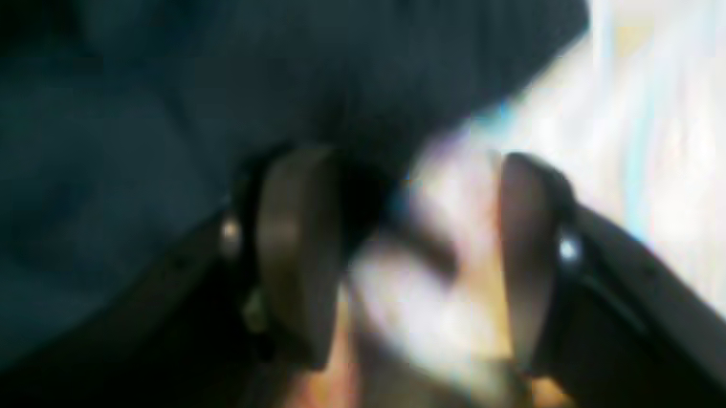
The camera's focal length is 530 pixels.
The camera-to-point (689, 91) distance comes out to 116 mm.
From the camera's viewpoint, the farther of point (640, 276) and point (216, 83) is point (216, 83).
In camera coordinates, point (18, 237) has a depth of 156 mm.
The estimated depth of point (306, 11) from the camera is 141 mm.
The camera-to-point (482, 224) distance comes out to 129 mm.
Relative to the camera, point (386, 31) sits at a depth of 133 mm.
